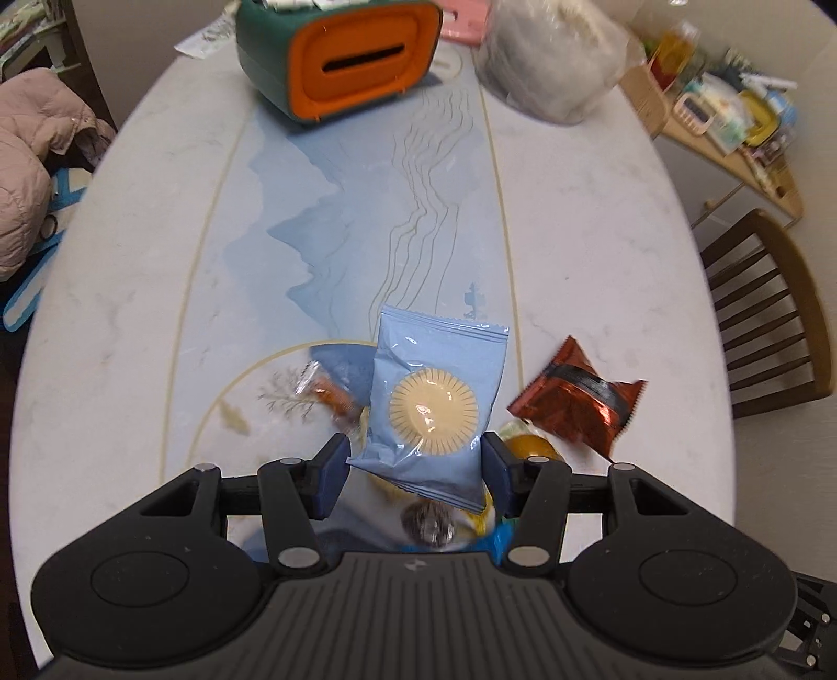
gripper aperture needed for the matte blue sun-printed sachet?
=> 4.8 centimeters.
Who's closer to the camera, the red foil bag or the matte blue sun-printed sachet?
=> The matte blue sun-printed sachet.
